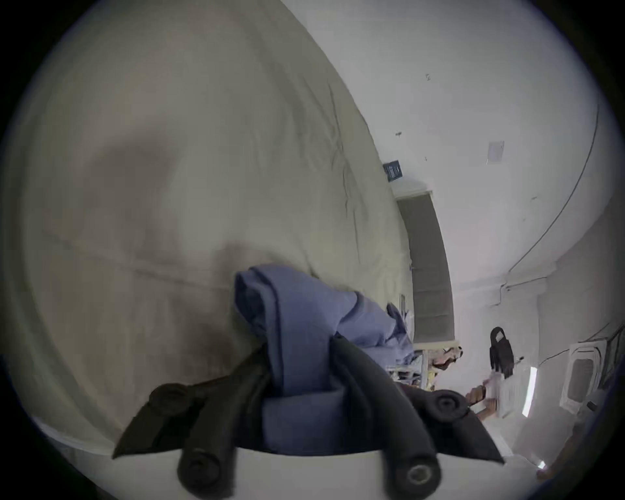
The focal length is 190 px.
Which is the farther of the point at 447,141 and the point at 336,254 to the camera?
the point at 447,141

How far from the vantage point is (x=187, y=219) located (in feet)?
0.26

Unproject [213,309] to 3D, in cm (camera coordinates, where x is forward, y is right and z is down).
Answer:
(8.5, -5.2, 3.1)

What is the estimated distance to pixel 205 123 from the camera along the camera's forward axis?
0.279 ft

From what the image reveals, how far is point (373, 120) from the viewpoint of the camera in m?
0.89

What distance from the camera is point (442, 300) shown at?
956 mm

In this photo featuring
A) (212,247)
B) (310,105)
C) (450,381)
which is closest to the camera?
(212,247)

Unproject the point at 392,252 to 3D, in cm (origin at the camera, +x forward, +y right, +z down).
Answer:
(65.3, 29.7, 0.5)

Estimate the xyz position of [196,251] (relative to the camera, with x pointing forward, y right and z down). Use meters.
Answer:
(0.082, -0.059, 0.000)

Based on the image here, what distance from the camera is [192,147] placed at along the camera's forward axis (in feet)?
0.26

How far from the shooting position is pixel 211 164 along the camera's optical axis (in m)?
0.09

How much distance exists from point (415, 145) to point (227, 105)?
4.335 feet

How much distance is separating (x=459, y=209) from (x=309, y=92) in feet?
6.36

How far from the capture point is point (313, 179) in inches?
7.79

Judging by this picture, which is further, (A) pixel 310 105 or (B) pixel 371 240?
(B) pixel 371 240

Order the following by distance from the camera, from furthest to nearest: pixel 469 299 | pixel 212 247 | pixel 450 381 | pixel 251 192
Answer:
pixel 469 299, pixel 450 381, pixel 251 192, pixel 212 247

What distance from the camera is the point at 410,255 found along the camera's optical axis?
116.2cm

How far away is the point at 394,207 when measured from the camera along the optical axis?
1.02 m

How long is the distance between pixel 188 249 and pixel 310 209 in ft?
0.42

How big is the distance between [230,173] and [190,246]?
53 mm

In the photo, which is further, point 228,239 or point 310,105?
point 310,105

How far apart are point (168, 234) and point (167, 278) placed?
0.068 feet

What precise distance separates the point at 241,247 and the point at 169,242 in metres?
0.04
